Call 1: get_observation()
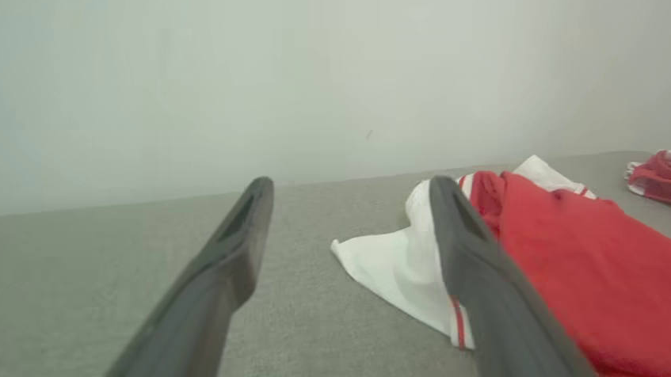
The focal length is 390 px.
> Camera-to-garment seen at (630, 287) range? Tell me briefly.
Depth: 0.213 m.
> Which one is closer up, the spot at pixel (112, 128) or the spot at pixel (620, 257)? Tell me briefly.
The spot at pixel (620, 257) is closest.
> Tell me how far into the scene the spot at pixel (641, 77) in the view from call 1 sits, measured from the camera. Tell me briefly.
0.689 m or so.
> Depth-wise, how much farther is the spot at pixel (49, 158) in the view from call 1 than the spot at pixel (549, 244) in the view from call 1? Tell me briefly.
I'd say 0.249 m.
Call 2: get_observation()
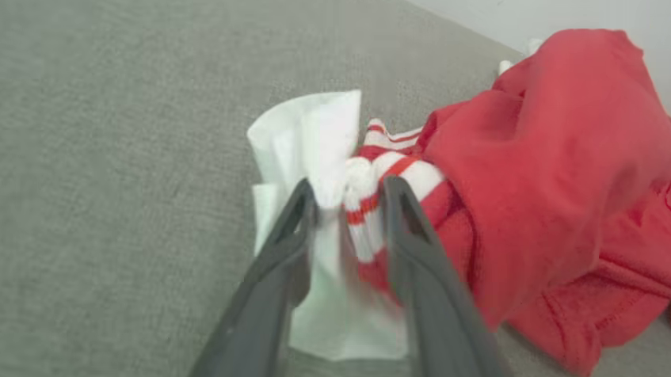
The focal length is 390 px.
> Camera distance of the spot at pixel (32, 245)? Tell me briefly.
0.135 m or so.
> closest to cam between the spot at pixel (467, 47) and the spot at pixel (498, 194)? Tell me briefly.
The spot at pixel (498, 194) is the nearer one.
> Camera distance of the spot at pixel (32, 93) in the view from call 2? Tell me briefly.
Roughly 0.164 m from the viewpoint.
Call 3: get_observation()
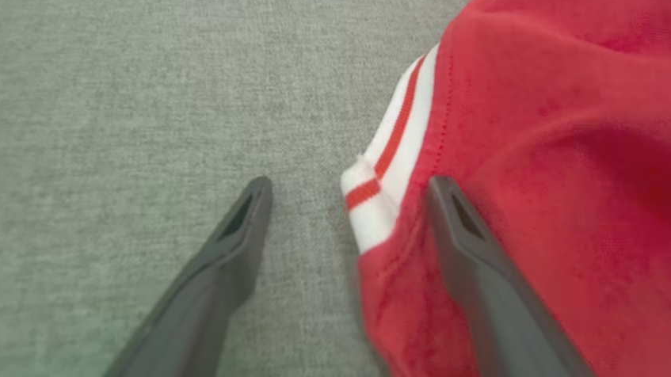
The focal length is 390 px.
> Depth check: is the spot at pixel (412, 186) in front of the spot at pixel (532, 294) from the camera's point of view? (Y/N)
N
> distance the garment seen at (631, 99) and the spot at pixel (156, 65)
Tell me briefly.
Best guess: 0.131 m.
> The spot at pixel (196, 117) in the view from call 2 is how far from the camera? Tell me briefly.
0.184 m or so.
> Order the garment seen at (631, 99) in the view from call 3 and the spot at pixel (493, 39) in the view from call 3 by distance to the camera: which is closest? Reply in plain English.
Looks like the garment seen at (631, 99) in the view from call 3.
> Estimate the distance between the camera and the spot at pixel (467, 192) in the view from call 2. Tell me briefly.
About 0.111 m from the camera.
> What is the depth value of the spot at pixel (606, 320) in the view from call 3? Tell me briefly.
It's roughly 0.087 m from the lens.
